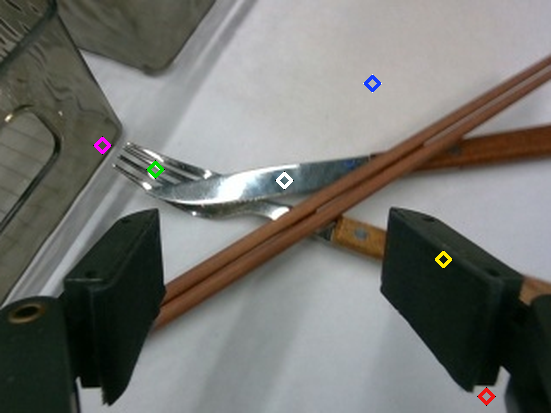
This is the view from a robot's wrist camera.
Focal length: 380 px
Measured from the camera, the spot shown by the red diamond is 14.1 centimeters away.
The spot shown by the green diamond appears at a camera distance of 18.1 centimeters.
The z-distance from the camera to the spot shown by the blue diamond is 21.0 centimeters.
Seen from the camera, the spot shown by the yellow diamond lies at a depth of 8.0 centimeters.
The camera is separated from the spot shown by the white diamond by 17.7 centimeters.
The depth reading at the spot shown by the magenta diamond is 18.1 centimeters.
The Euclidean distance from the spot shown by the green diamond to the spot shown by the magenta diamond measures 3.0 centimeters.
